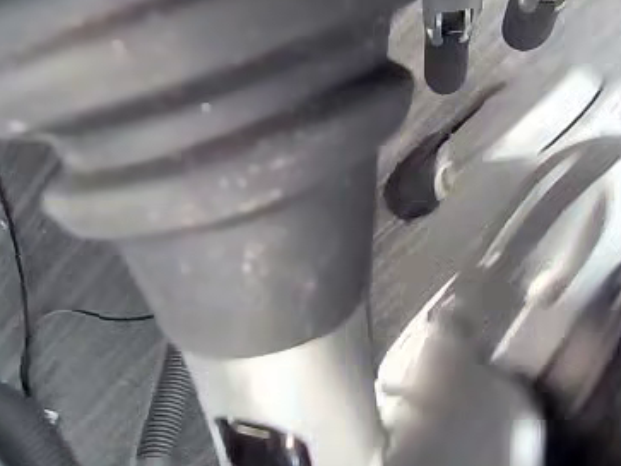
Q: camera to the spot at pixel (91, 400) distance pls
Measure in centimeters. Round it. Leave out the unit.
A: 80
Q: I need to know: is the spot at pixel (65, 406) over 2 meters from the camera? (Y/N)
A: N
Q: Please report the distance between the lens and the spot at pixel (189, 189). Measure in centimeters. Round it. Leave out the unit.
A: 5
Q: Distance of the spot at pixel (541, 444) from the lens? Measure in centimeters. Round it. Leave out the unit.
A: 10
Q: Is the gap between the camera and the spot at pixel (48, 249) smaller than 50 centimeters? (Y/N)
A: N
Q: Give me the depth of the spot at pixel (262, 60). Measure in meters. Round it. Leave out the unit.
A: 0.05
